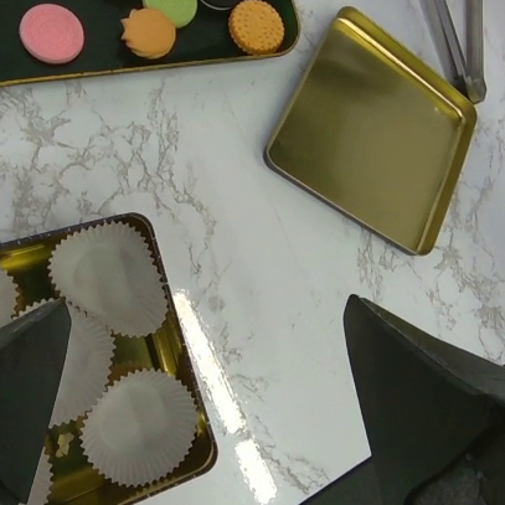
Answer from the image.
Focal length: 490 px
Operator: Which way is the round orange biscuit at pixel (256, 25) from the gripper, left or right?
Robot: right
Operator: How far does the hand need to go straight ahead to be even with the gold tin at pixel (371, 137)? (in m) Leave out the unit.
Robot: 0.278
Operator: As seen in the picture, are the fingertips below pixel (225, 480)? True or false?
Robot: false
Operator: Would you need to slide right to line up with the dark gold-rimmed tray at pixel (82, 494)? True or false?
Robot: false
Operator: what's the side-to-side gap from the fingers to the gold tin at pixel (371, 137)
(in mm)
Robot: right by 149
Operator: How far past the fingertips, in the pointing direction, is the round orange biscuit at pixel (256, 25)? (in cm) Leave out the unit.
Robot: 31.8
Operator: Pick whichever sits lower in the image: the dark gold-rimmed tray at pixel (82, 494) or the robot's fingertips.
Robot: the dark gold-rimmed tray at pixel (82, 494)
